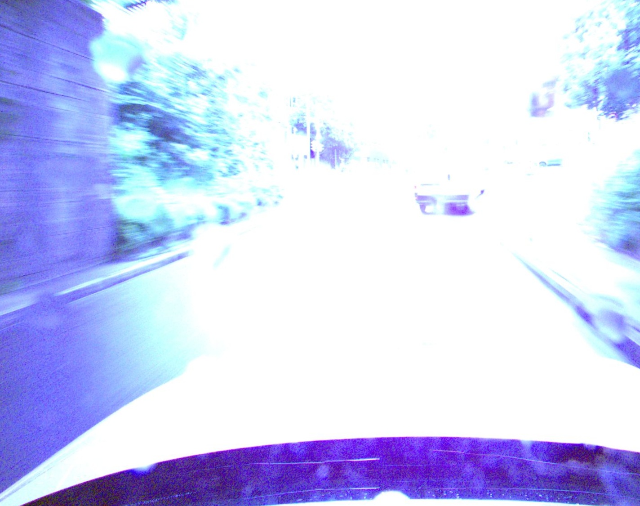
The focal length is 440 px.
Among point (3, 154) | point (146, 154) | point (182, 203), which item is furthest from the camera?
point (146, 154)

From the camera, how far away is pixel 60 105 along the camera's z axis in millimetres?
6753

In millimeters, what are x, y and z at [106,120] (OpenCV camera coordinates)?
(-3388, -2201, 7630)

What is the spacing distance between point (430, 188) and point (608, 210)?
632cm

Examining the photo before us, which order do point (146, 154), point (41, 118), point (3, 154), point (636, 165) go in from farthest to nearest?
point (146, 154), point (636, 165), point (41, 118), point (3, 154)

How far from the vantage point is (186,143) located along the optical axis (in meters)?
13.7

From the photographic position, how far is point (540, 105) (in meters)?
7.58

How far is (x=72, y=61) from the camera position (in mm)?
6819

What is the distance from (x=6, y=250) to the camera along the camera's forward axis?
6128mm

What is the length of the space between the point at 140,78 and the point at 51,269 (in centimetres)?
608

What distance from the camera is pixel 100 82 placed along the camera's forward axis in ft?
24.4

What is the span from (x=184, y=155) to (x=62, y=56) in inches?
186

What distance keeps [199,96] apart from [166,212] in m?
7.01

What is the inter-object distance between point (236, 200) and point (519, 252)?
8.04 m

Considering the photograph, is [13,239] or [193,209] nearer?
[13,239]

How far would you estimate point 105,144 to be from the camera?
762 cm

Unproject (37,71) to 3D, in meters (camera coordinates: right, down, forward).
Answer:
(-3.70, -2.46, 6.33)

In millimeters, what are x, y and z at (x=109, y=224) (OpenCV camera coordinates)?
(-3250, -559, 7794)

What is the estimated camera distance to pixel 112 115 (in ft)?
25.4

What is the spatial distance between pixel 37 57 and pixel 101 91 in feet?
3.98

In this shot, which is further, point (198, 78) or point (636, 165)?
point (198, 78)

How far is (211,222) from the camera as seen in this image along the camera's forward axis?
1087cm

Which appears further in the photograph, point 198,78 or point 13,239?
point 198,78
